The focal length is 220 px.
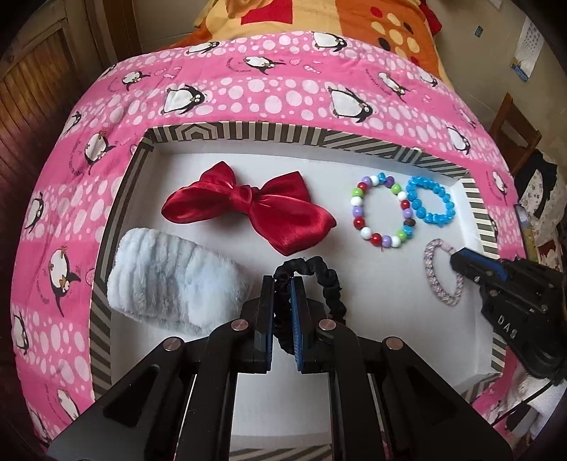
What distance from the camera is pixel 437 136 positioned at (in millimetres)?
225

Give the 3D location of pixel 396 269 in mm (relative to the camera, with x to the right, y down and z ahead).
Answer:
(93, 29, 156)

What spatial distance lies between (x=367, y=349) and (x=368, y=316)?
82 millimetres

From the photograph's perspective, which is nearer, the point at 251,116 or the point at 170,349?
the point at 170,349

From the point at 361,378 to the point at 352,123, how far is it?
0.771ft

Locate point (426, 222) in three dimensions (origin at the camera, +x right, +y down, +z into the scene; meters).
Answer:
(0.140, -0.009, 0.176)

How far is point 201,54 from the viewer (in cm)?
22.6

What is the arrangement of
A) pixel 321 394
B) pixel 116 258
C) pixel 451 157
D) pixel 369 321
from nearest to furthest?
1. pixel 116 258
2. pixel 321 394
3. pixel 369 321
4. pixel 451 157

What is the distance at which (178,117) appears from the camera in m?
0.192

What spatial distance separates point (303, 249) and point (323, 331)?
53mm

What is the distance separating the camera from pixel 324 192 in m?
0.174

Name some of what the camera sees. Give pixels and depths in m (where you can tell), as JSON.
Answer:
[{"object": "red satin bow", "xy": [248, 209], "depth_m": 0.136}, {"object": "bright blue chunky-bead bracelet", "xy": [431, 202]}, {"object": "black ruffled fabric scrunchie", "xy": [326, 280], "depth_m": 0.133}, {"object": "multicoloured round-bead bracelet", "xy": [383, 213]}, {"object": "fluffy pale-blue plush headband", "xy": [170, 280], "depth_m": 0.103}, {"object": "pink penguin-print quilt", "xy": [248, 89], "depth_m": 0.207}]

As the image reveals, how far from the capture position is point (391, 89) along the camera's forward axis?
234mm

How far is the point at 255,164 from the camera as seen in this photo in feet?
0.578

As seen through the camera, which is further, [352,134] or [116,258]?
[352,134]

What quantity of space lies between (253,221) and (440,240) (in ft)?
0.577

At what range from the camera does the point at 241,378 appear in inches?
4.61

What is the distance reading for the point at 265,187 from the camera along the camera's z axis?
0.155 meters
